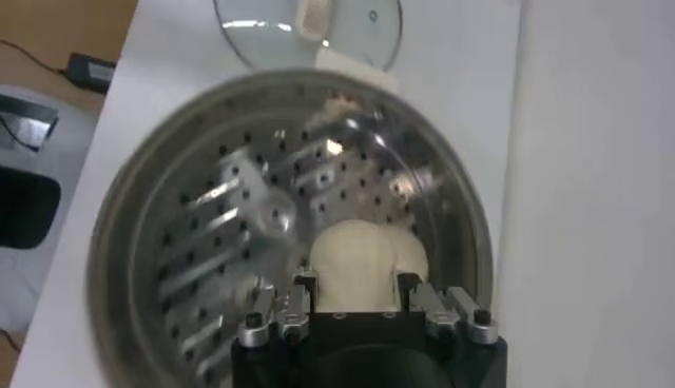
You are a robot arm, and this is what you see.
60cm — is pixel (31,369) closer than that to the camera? Yes
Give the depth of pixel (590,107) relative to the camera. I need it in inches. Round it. 19
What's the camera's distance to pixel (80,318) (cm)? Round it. 39
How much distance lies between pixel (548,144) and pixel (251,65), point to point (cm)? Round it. 46
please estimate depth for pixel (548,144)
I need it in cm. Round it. 53
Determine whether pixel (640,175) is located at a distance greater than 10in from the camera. Yes
